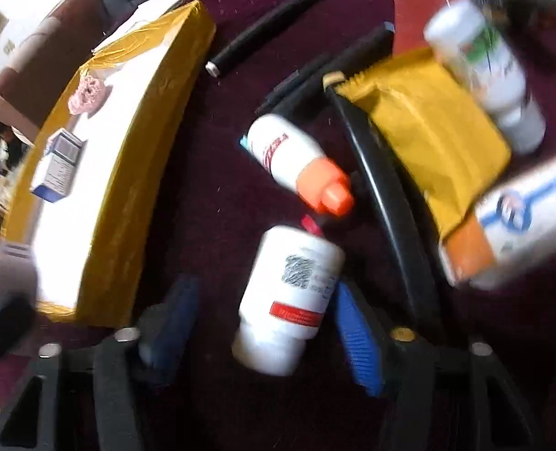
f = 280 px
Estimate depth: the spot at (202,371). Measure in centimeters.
12.6 cm
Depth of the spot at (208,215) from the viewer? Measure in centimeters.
15.8 cm
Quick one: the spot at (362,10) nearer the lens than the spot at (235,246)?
no
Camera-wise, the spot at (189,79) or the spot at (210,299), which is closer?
the spot at (210,299)
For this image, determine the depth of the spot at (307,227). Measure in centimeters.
12.3 cm
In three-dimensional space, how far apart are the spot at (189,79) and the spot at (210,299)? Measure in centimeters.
17.8 cm
